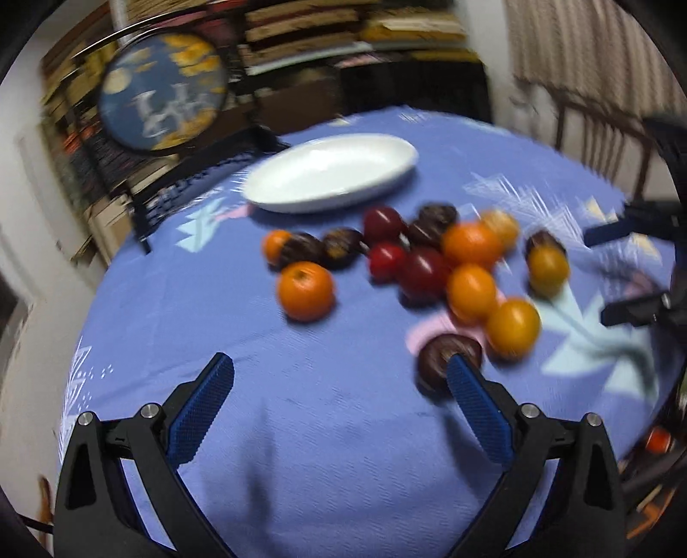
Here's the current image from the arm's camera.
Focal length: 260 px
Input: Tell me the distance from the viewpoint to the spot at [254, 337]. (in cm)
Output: I'd estimate 19.8 centimeters.
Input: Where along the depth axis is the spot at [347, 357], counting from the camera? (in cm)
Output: 17.0 centimeters from the camera.
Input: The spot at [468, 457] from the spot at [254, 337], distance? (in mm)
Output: It comes to 171 millimeters.
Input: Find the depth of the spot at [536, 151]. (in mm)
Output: Roughly 333 millimeters from the viewpoint.
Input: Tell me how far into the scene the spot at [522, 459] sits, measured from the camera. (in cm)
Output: Estimated at 4.5 centimeters.
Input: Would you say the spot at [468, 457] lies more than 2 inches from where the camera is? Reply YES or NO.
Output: YES
